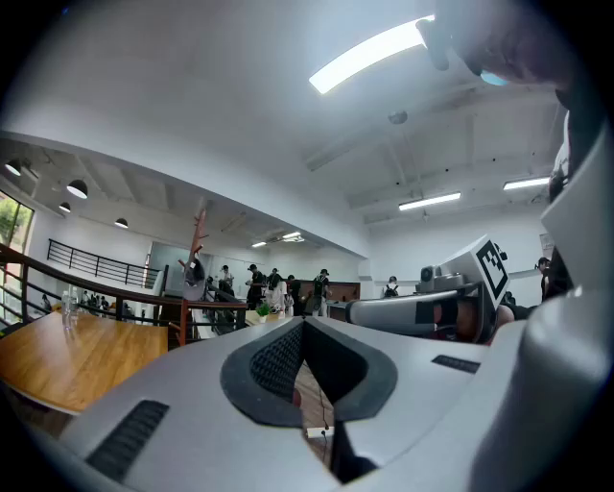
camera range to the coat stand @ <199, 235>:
0.84 m
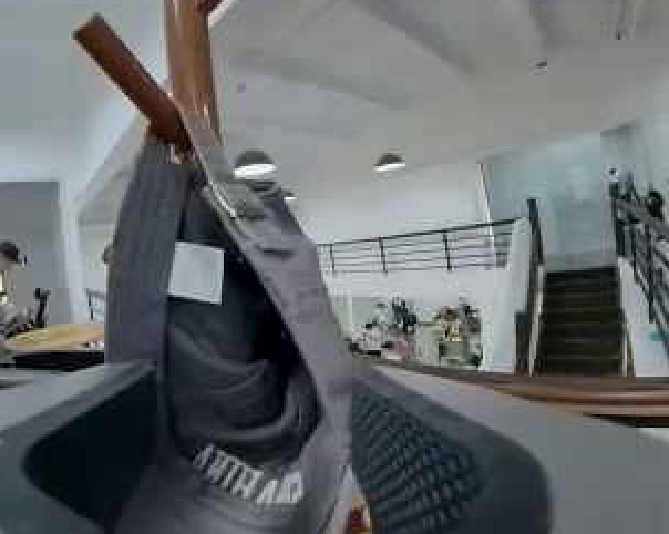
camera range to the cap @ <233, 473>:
0.19 m
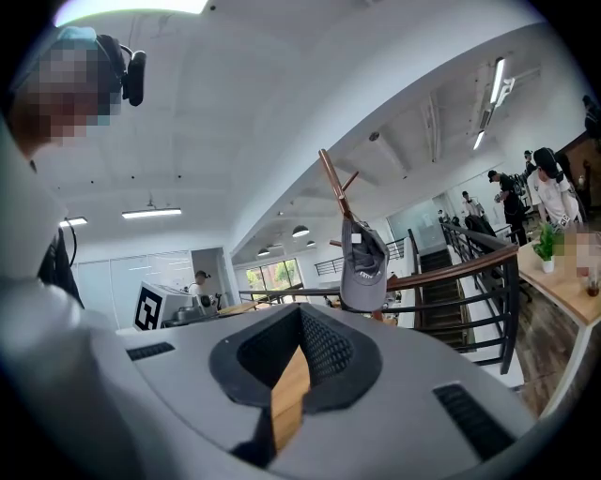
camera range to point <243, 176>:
2.75 m
